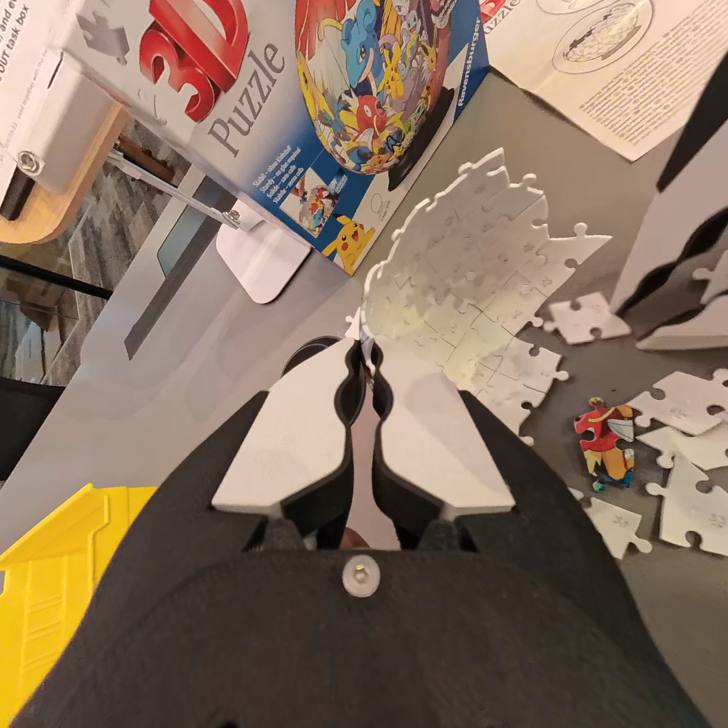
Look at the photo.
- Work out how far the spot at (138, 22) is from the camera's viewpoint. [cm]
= 11.6
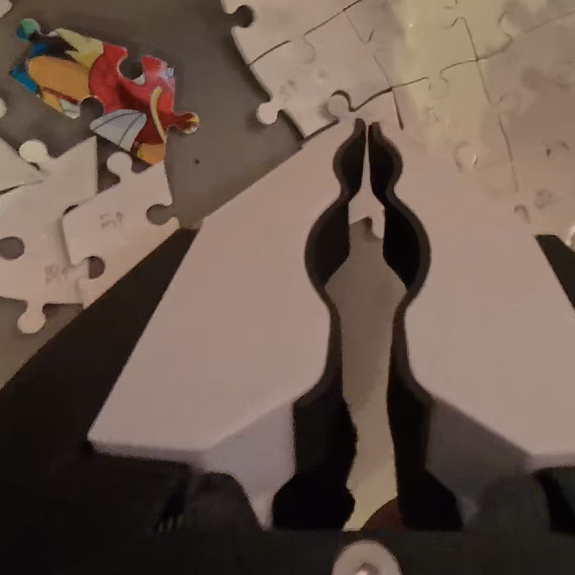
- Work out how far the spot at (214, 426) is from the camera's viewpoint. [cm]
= 7.1
